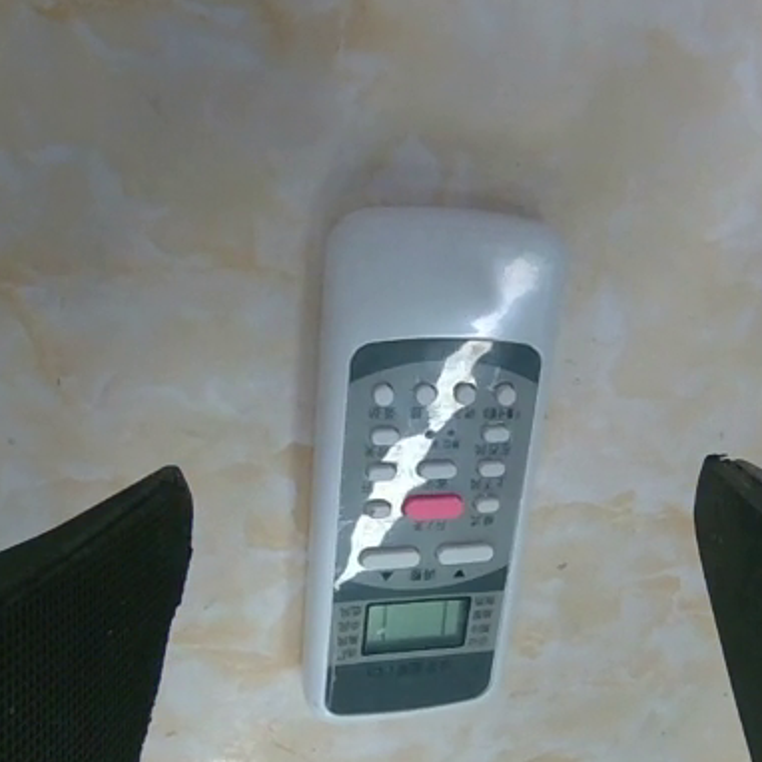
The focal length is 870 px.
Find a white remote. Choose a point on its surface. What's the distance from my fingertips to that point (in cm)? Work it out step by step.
Where the fingertips would meet: pixel (455, 483), depth: about 14.9 cm
White remote: pixel (443, 276), depth: about 18.9 cm
Forward = object depth - fingertip depth = 18.9 - 14.9 = 4.0 cm
Right of the fingertips: about -0.2 cm
Down from the fingertips: about -4.0 cm
Straight-line distance = sqrt(forward^2 + right^2 + down^2) = sqrt(4.0^2 + (-0.2)^2 + (-4.0)^2) = 5.7 cm
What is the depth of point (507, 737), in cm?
26.5
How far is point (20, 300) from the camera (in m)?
0.179
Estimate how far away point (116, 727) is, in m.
0.112
